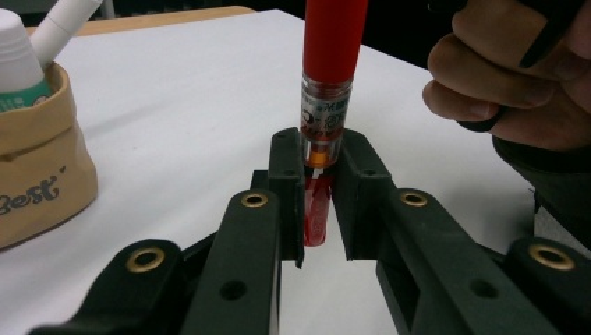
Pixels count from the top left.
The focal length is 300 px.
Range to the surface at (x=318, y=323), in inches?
6.3 inches
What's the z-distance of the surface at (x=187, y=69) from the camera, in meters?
0.349 meters
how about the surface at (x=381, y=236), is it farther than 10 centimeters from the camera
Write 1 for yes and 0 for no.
0
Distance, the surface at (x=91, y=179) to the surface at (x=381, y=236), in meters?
0.175 meters
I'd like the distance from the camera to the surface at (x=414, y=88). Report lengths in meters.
0.431 meters
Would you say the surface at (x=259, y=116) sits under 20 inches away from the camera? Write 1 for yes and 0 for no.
1
